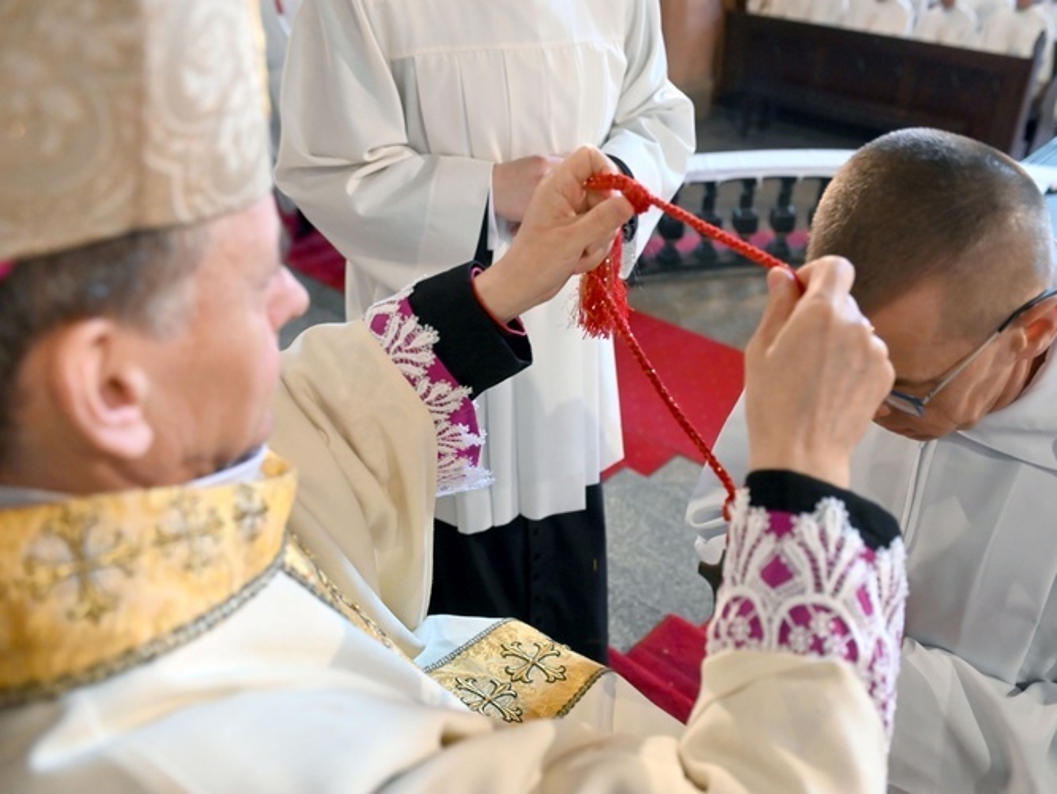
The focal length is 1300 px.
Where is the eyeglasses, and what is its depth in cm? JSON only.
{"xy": [959, 367], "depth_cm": 97.0}
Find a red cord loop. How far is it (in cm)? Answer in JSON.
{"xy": [614, 300], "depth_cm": 106.8}
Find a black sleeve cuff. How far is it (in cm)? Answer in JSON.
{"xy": [813, 494], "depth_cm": 73.5}
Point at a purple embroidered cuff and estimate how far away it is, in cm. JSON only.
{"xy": [814, 594], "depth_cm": 72.8}
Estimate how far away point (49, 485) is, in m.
0.679
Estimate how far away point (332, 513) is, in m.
0.953
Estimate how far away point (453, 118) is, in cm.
126.3
